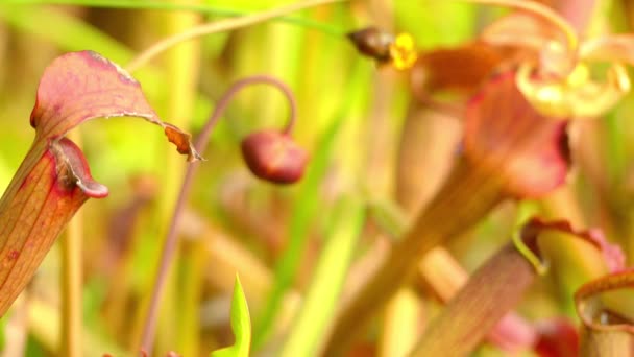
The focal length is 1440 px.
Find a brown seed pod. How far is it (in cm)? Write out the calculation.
Location: (274, 157)
Edge pixels: (242, 141), (302, 170)
Size in the image = √((302 − 242)² + (170 − 141)²) = 67 px
Real size ≈ 1.9 cm
Depth = focal length × real size / size in the image = 1440 × 1.9 / 67 = 40.8 cm
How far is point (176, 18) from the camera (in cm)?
55.4
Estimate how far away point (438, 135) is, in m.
0.544
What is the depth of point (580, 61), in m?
0.439
